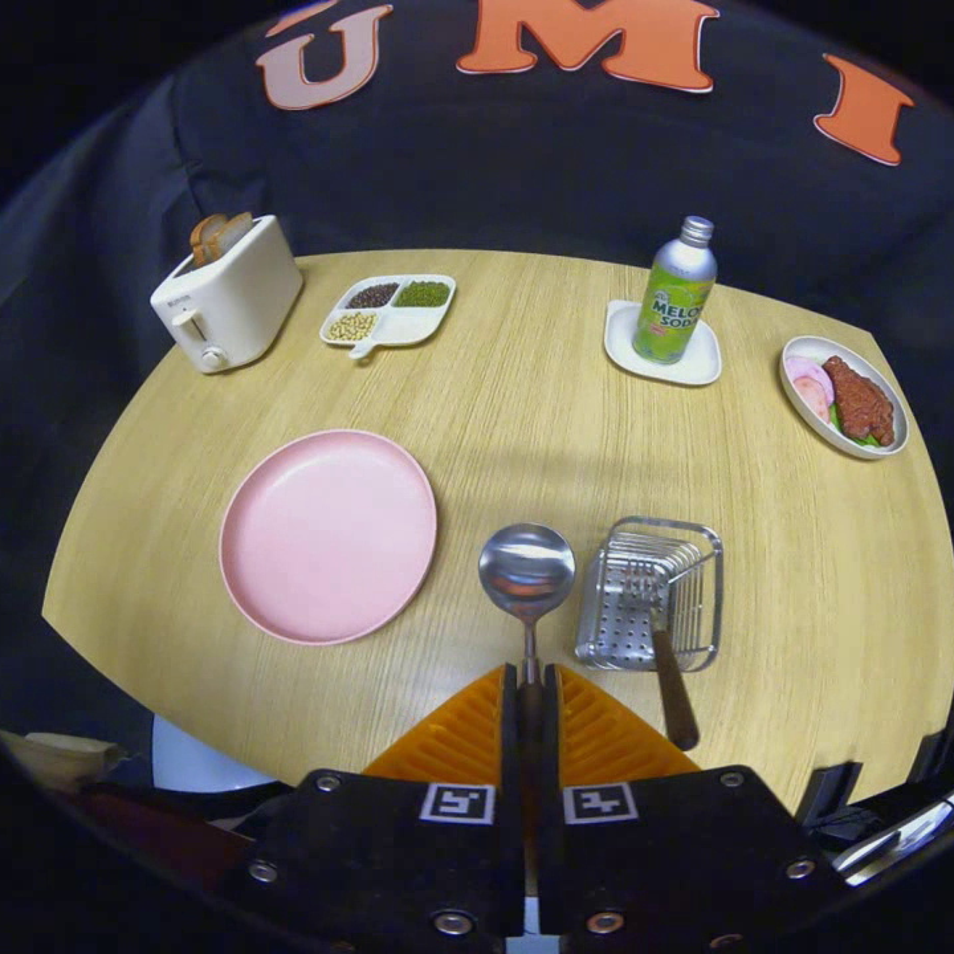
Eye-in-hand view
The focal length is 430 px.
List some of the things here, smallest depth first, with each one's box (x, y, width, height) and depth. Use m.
- metal wire basket: [575, 517, 148, 155], 0.321 m
- green soda bottle: [632, 216, 85, 148], 0.331 m
- pink plate: [220, 429, 217, 216], 0.345 m
- white toaster: [150, 215, 153, 159], 0.364 m
- brown meat: [822, 355, 72, 92], 0.390 m
- white divided dish: [604, 299, 118, 88], 0.457 m
- white divided dish: [319, 274, 137, 73], 0.467 m

